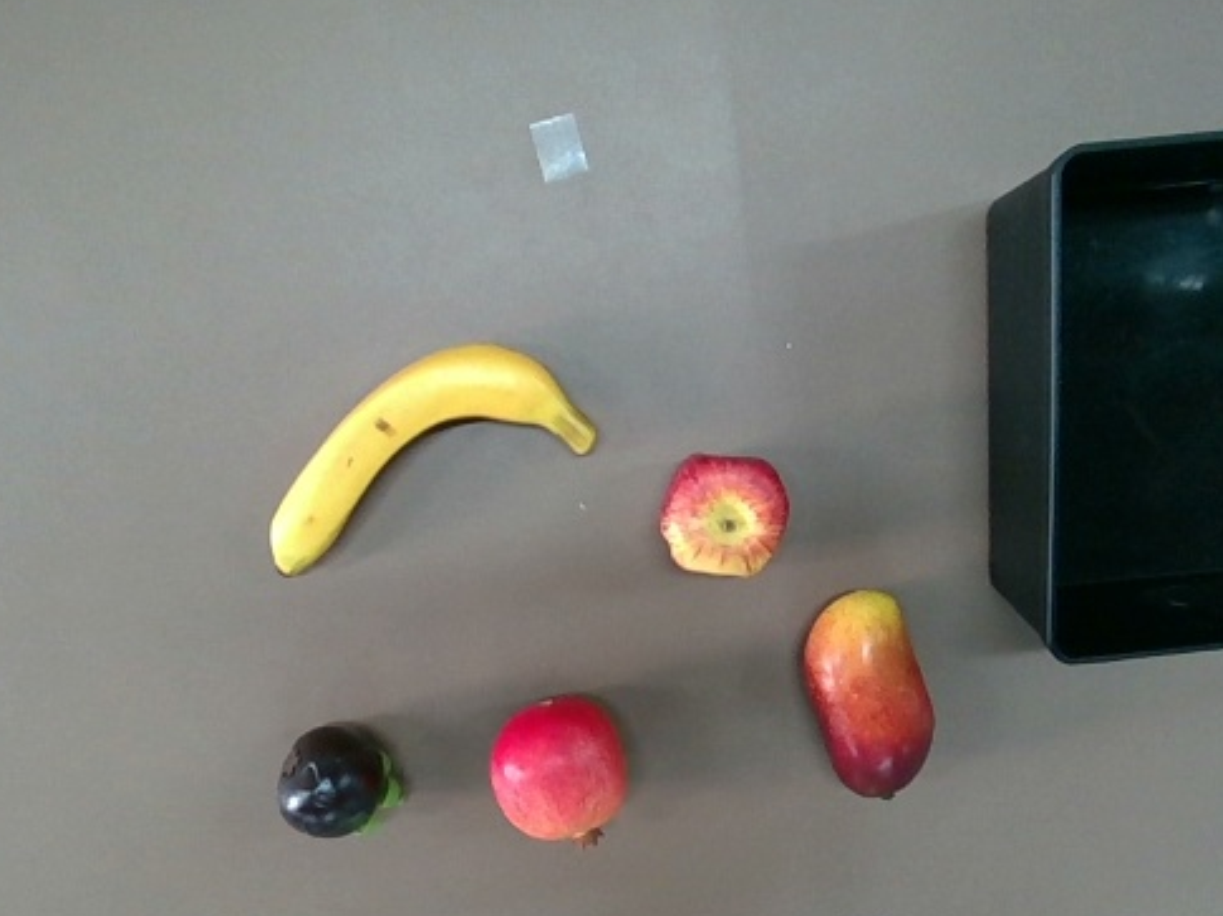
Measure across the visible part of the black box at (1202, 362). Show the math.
True span ≈ 24.3 cm
Opposite edges: (1201, 133), (1205, 646)
Span in the image = √((1205 − 1201)² + (646 − 133)²) = 513 px
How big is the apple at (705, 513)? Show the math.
True span ≈ 6.3 cm
Opposite edges: (661, 511), (784, 519)
Span in the image = √((784 − 661)² + (519 − 511)²) = 123 px
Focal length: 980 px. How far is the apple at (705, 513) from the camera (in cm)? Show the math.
Distance from the camera = focal length × true span / span in the image = 980 × 6.3 / 123 = 50.2 cm
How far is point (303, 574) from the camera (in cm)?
56.1
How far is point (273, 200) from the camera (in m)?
0.511
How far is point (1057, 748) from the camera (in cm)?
60.1
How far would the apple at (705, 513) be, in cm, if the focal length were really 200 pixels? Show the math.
Distance from the camera = focal length × true span / span in the image = 200 × 6.3 / 123 = 10.2 cm
